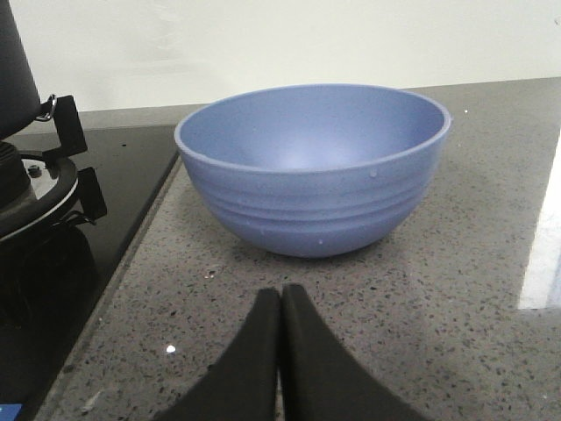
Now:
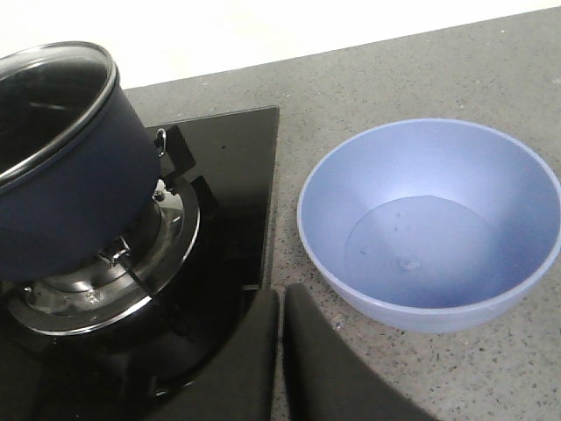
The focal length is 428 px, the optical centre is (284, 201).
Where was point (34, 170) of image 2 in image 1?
out of view
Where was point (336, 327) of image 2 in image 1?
[208, 276]
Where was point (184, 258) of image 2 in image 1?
[45, 215]
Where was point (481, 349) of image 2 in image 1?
[372, 288]
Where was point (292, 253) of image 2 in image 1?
[175, 219]
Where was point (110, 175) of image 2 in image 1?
out of view
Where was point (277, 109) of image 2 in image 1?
hidden
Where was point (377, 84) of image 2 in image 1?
hidden
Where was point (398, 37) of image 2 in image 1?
hidden
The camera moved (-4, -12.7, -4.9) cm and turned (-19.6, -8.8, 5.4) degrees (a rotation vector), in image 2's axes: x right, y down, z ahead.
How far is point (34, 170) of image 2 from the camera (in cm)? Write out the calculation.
Match in image 1: out of view, so can't triangulate
Depth by eye ≈ 23.8 cm
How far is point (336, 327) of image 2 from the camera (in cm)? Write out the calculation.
Match in image 1: (208, 276)
Lens distortion: small
With the camera's turn undone = (208, 276) rotated by (19.6, 8.8, -5.4) degrees = (276, 132)
Shift in y = 132 - 327 = -195 px
Pixels from centre = 132 - 201 = -69 px
Depth = (focal length * move down - pixels from centre * move ahead) / shift = (428 * (-12.7) - (-69) * (-4.9)) / (-195) = (-5435.6 - 338.1) / (-195) = -5773.7 / (-195) = 29.6 cm
